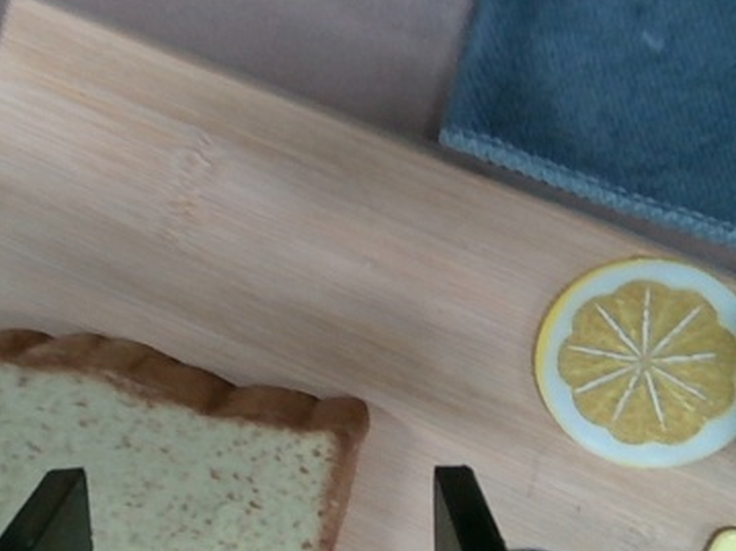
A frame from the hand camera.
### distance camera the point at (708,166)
around 21.1 cm

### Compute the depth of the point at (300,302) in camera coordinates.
around 23.1 cm

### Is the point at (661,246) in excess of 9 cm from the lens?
yes

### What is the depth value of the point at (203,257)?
around 23.1 cm

